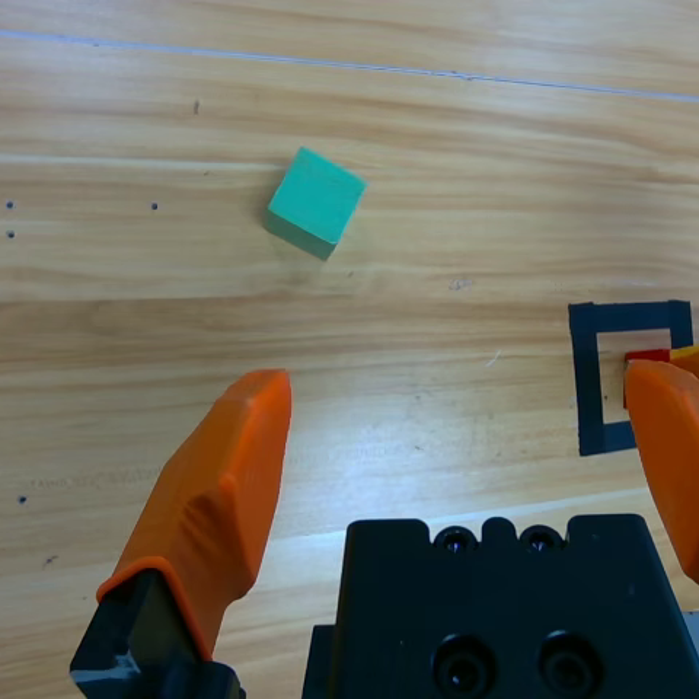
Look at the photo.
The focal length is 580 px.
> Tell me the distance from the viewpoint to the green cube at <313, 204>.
about 302 mm
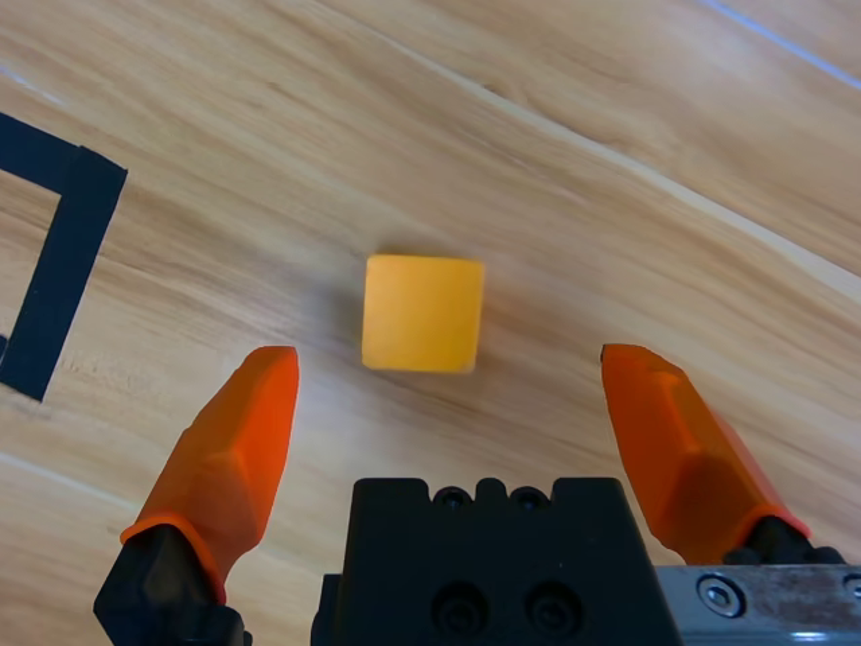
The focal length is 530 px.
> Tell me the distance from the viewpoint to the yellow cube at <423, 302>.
about 185 mm
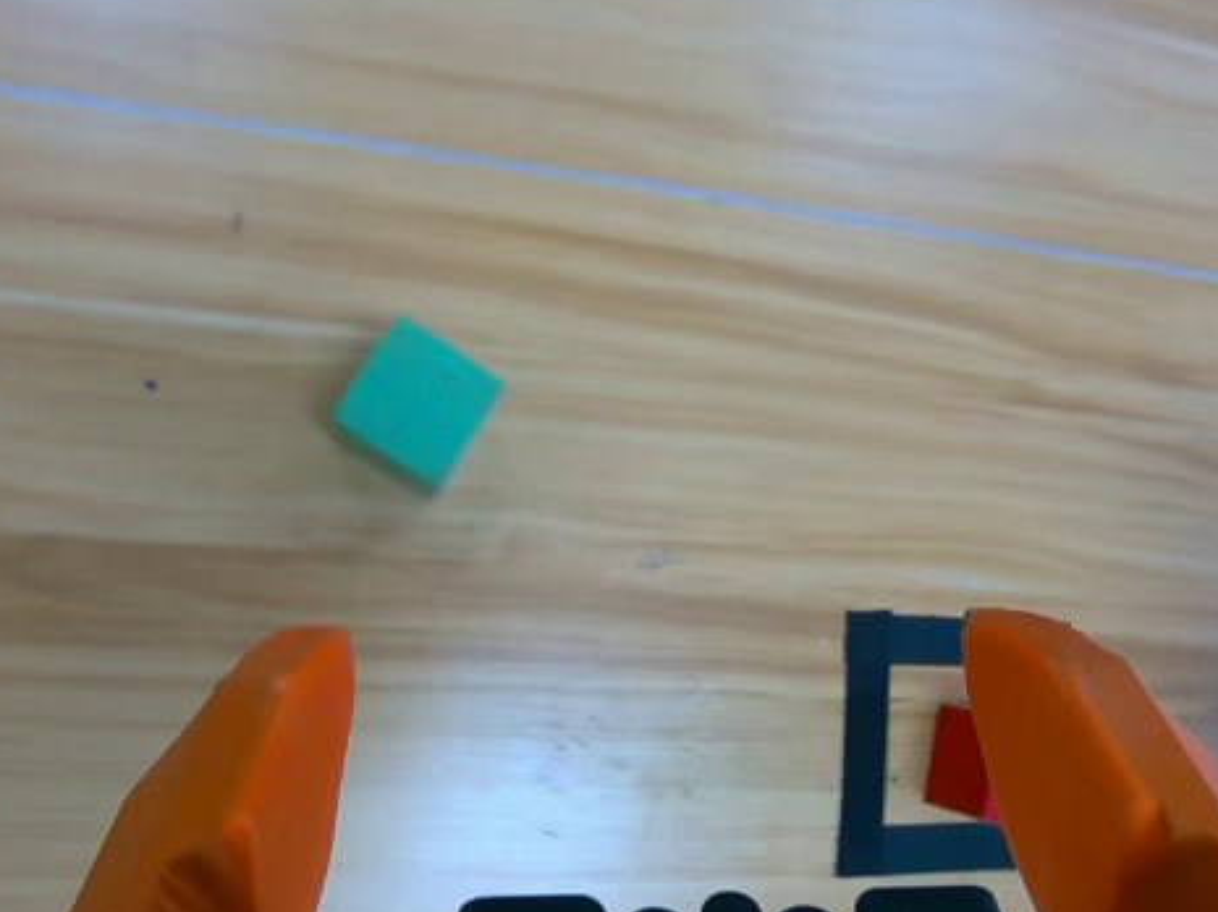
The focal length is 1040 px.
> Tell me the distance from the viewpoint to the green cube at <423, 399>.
about 322 mm
